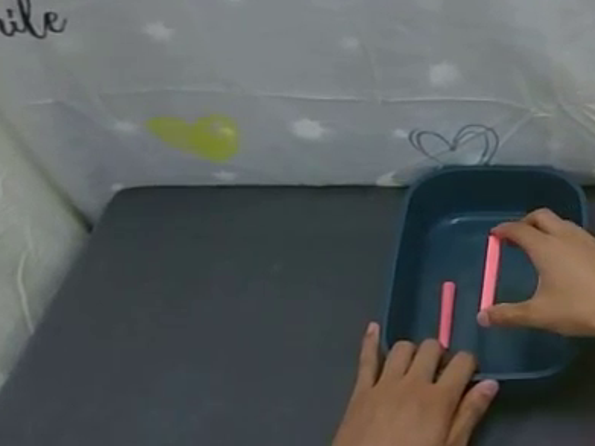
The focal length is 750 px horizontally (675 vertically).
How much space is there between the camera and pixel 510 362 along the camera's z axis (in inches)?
23.76

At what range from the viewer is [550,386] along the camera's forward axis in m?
0.57

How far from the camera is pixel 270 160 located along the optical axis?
0.77m

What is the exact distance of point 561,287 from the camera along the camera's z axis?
0.49 m

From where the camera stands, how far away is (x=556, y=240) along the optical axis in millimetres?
516

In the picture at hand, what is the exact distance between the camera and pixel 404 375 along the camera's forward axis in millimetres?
551

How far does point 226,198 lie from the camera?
2.771ft

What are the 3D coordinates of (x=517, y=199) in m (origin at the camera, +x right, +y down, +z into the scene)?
(0.195, -0.024, 0.694)

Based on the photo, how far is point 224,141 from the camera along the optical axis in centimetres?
75.5

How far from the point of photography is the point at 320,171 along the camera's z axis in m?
0.78
